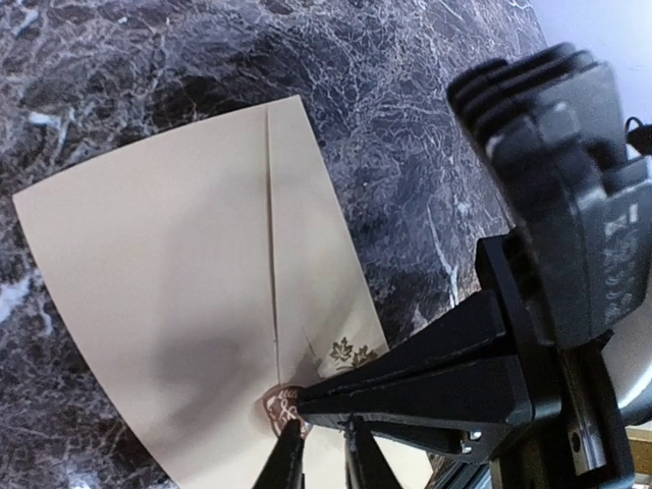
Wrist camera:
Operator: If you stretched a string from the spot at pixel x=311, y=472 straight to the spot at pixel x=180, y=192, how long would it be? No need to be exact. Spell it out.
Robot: nine centimetres
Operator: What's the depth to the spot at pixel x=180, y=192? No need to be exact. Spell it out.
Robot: eleven centimetres
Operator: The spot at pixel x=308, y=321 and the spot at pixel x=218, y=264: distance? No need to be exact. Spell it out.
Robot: four centimetres
